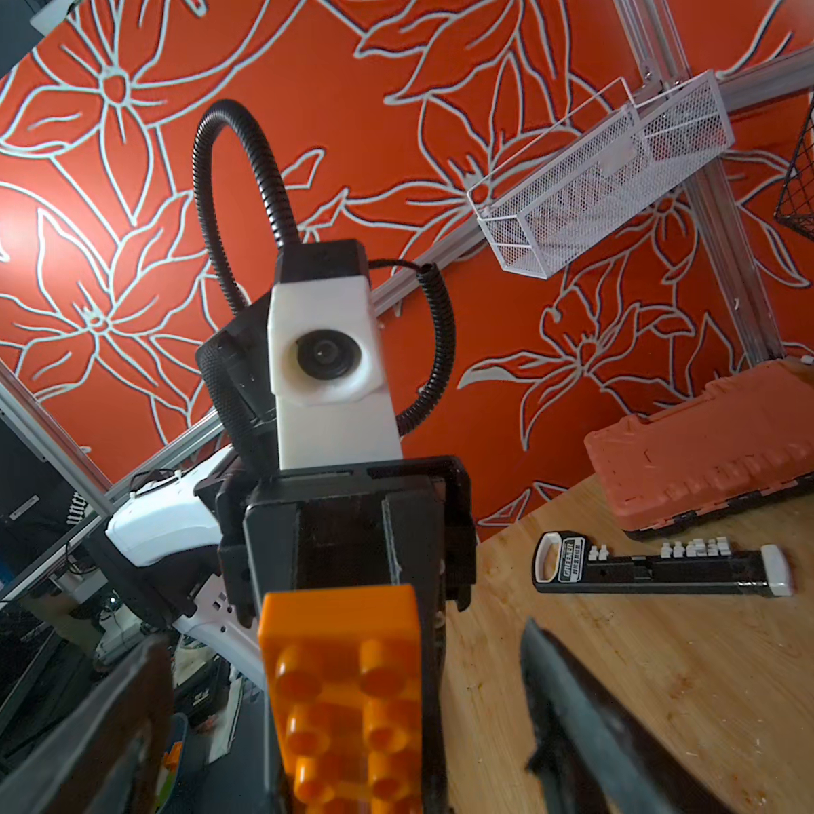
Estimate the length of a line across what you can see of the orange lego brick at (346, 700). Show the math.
Physical span ≈ 3.2 cm
Endpoints: (271, 702), (420, 699)
Span in pixels = √((420 - 271)² + (702 - 699)²) = 149 px
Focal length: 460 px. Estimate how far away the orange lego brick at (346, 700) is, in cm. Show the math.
Distance = focal length · physical span / span in pixels = 460 · 3.2 / 149 = 9.9 cm
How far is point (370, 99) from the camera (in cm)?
61.8
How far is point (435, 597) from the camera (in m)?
0.148
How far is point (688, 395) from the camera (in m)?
0.787
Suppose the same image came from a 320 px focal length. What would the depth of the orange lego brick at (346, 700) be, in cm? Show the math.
Distance = focal length · physical span / span in pixels = 320 · 3.2 / 149 = 6.9 cm
